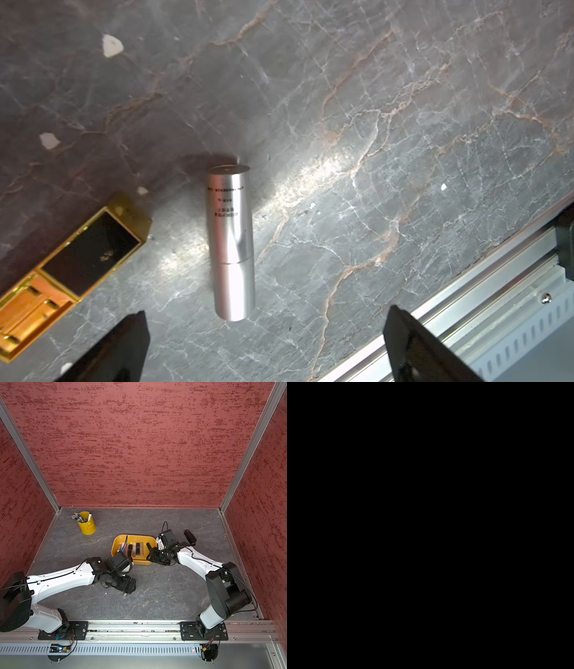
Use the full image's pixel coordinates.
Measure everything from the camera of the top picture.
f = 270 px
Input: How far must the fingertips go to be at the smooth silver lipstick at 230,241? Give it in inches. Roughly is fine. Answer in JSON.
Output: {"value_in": 2}
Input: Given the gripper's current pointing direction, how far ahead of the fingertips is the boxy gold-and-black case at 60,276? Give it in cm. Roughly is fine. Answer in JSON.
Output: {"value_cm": 2}
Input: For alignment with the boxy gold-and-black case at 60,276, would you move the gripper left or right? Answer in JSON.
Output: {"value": "left"}
